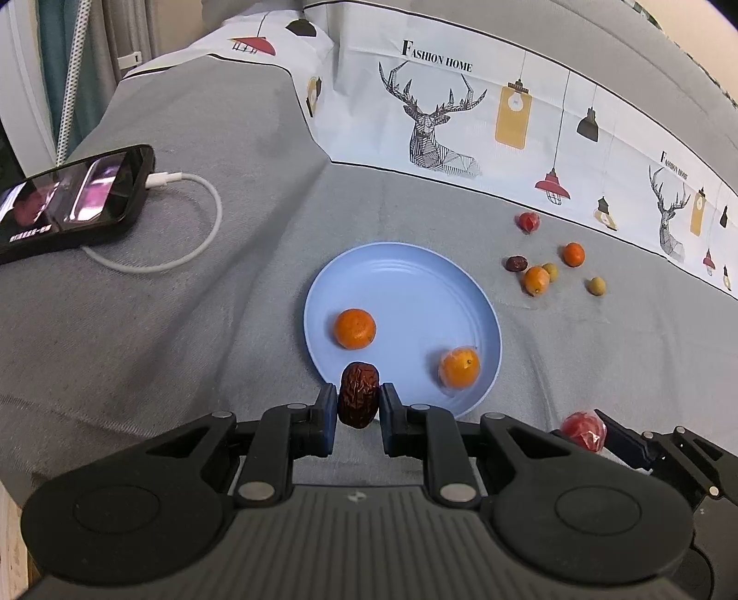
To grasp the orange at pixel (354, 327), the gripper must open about 3.8 centimeters.
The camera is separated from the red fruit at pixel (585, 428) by 16.1 centimeters.
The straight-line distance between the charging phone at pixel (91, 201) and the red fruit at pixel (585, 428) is 32.2 centimeters.
